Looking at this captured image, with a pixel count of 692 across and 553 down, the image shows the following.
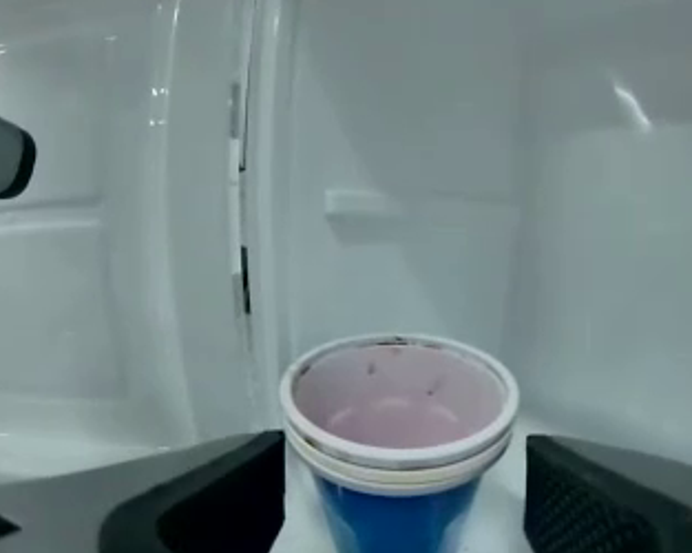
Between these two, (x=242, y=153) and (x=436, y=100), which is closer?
(x=242, y=153)

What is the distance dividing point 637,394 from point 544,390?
0.06 meters

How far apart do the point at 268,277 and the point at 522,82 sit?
19.8cm

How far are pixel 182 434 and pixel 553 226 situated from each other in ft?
0.91

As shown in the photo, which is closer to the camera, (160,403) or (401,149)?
(401,149)

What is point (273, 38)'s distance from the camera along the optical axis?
0.13 m

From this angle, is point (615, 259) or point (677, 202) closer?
point (677, 202)

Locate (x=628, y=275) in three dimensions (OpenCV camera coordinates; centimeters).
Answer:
(15.4, 0.0, 14.4)

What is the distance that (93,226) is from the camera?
17.0 cm

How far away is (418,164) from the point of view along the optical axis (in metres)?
0.17

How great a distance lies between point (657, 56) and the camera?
0.11m

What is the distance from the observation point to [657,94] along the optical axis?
0.376 feet

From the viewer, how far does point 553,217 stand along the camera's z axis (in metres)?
0.18

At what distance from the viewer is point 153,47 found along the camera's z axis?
0.14m

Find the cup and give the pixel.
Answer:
[399,465]

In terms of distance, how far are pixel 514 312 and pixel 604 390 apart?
7.9 centimetres

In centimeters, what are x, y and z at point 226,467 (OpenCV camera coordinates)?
(-2.7, 4.2, 6.8)

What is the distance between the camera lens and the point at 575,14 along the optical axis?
136 mm
